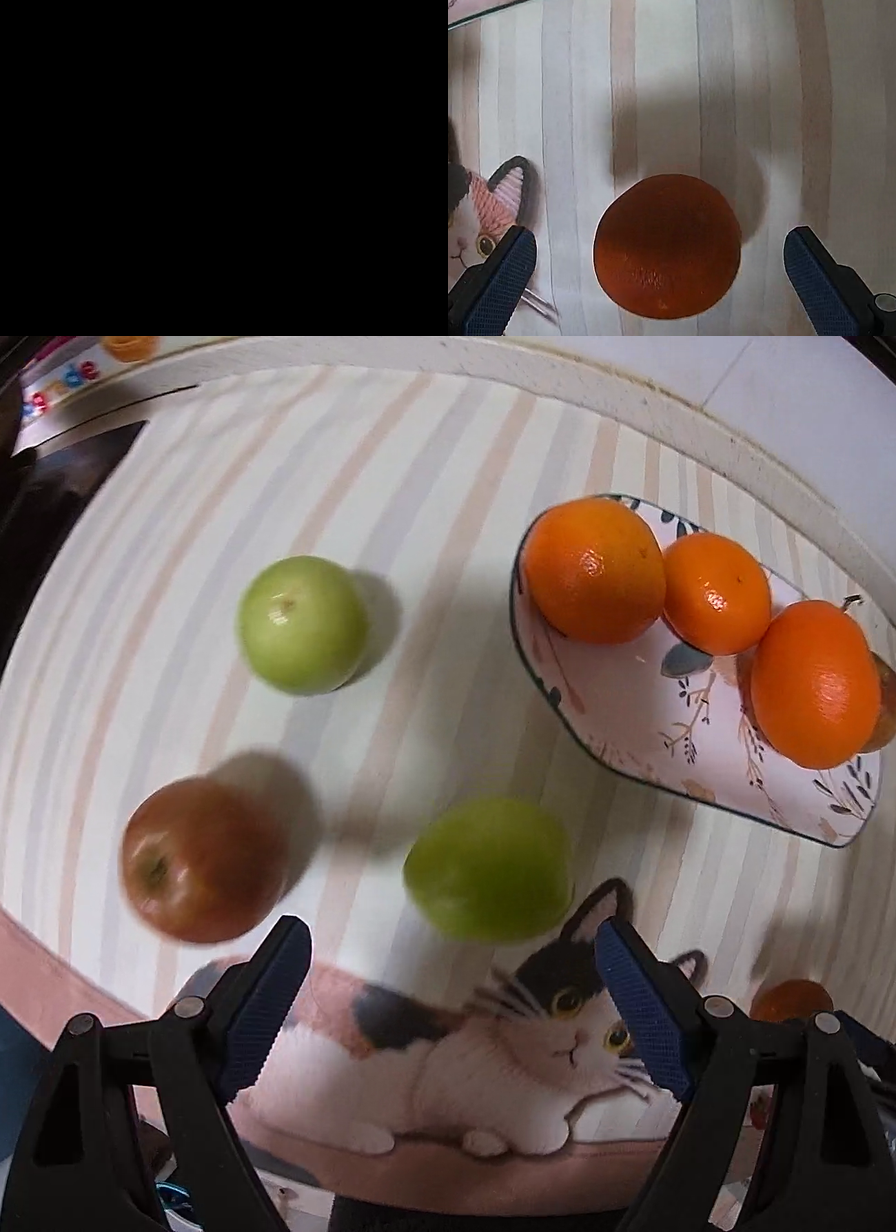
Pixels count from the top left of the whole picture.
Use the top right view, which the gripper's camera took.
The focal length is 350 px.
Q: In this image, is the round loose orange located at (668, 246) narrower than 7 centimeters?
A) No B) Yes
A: B
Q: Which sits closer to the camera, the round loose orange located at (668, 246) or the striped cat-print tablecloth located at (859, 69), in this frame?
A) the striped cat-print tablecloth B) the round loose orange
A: B
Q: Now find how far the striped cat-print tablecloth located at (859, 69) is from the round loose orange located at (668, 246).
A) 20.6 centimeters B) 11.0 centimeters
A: B
